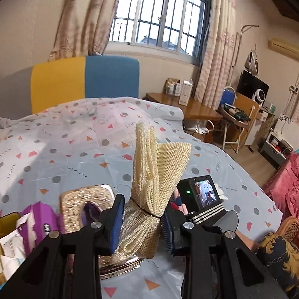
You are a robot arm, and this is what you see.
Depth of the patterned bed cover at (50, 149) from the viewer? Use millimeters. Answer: 463 mm
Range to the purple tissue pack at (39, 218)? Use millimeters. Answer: 139 mm
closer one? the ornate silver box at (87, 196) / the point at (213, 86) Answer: the ornate silver box at (87, 196)
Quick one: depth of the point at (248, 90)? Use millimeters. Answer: 1708 mm
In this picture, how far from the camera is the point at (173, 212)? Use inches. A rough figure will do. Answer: 4 in
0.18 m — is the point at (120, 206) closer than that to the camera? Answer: yep
